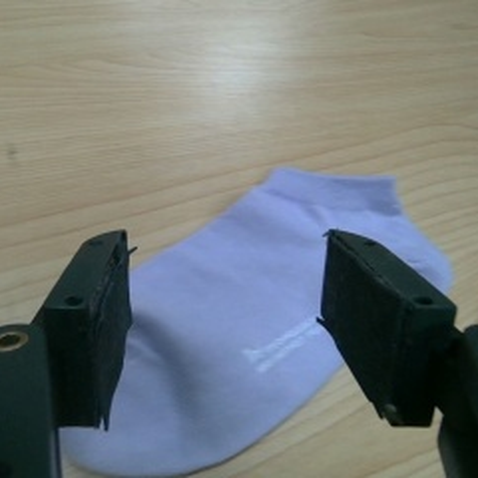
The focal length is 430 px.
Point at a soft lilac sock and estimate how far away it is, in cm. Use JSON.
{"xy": [232, 355], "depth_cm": 16.1}
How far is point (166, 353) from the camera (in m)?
0.15
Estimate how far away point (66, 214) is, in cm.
19.2
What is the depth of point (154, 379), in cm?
15.1
